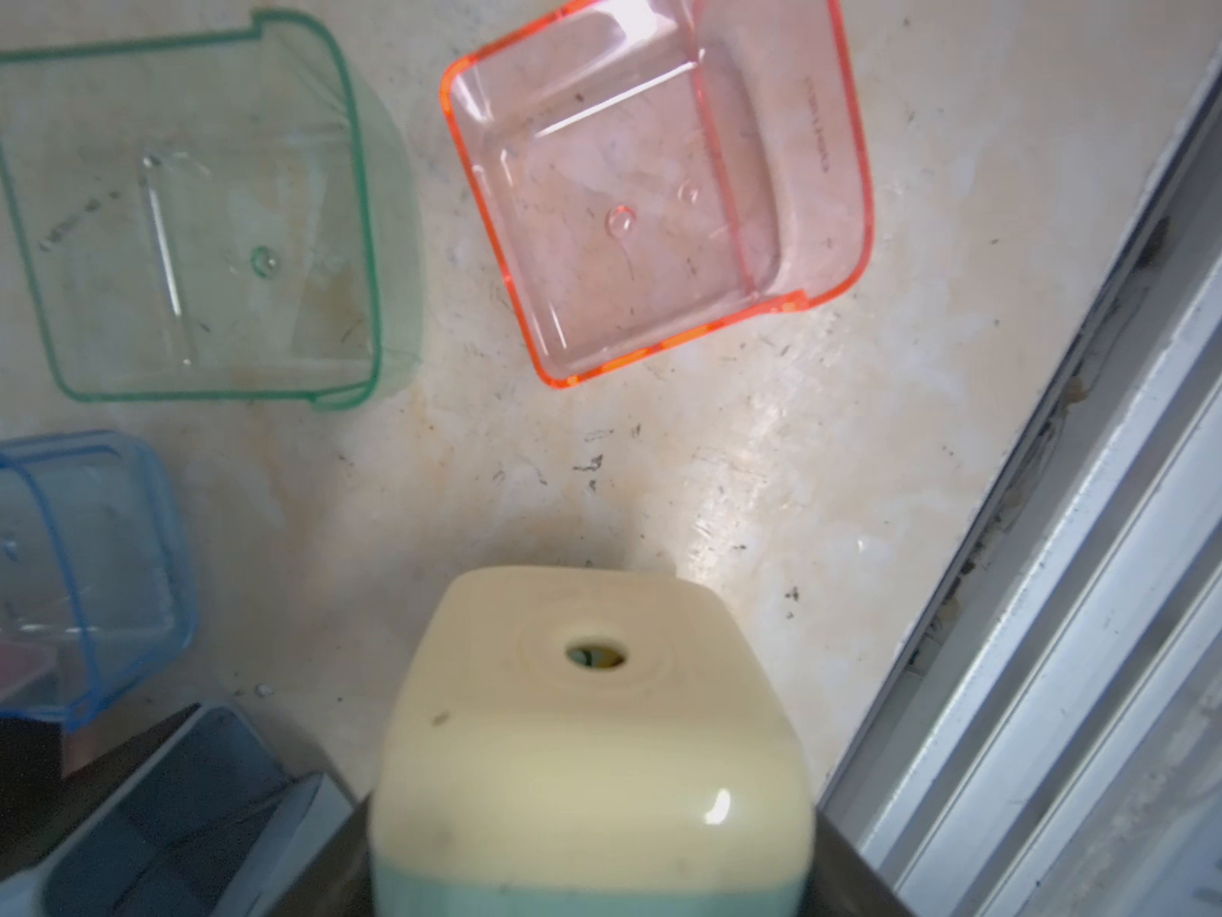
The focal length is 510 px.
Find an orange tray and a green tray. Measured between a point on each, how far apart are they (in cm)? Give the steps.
Orange tray: at (654, 189), depth ≈ 10.6 cm
Green tray: at (193, 215), depth ≈ 10.6 cm
Offset across the image ≈ 9.5 cm
Depth offset = 10.6 − 10.6 = 0.0 cm
Distance = √(offset across the image² + depth offset²) = √(9.5² + 0.0²) = 9.5 cm
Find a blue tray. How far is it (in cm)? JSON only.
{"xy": [20, 571], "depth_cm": 12.2}
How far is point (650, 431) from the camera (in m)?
0.118
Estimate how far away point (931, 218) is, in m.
0.110
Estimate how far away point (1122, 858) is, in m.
0.145
